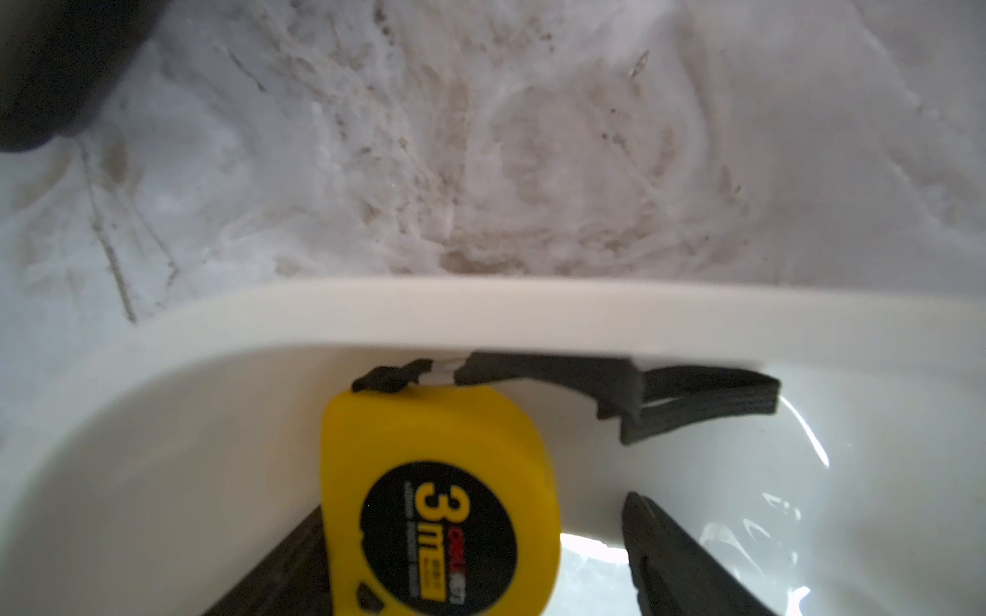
1. If I wanted my jaws lined up with the yellow tape measure at column 439, row 499, how far would I slide sideways?
0.010 meters to the left
2. Self-check: in my camera frame, up or down to aim at the yellow tape measure at column 439, row 499?
Up
